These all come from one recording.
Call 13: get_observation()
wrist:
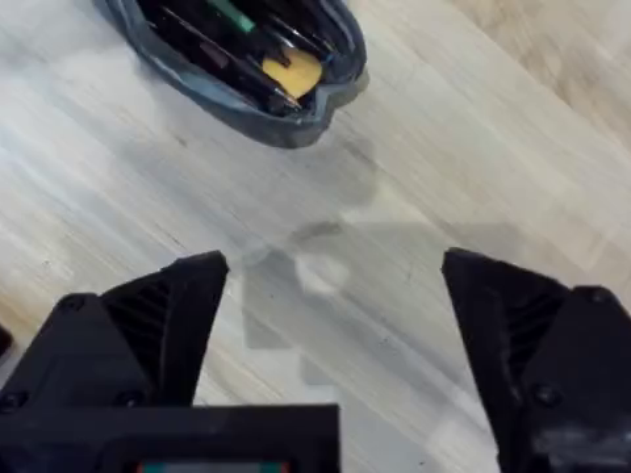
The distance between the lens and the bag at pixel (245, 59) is 33 cm.
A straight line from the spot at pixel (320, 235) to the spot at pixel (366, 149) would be 8 cm long.
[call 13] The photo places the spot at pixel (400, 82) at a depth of 37 cm.
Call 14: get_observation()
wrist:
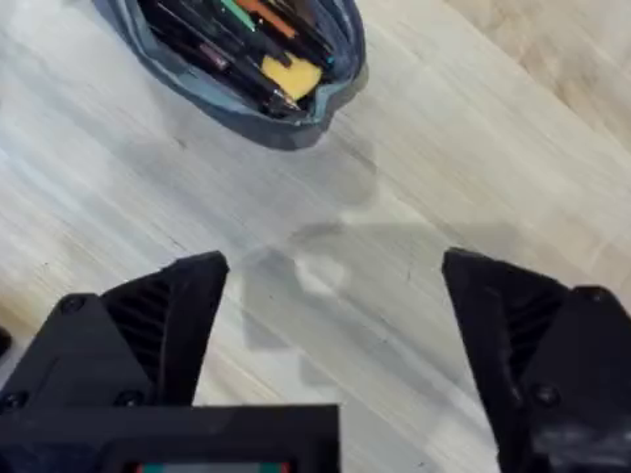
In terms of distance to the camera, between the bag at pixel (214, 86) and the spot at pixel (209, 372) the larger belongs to the spot at pixel (209, 372).
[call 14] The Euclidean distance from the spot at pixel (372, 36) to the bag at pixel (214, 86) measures 13 cm.
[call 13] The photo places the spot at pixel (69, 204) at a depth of 37 cm.
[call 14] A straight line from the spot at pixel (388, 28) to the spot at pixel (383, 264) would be 18 cm long.
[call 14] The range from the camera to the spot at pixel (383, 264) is 37 cm.
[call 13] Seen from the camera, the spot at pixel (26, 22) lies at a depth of 36 cm.
